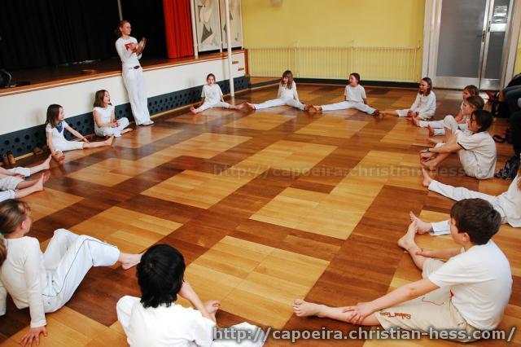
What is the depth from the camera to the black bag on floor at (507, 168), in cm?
364.1
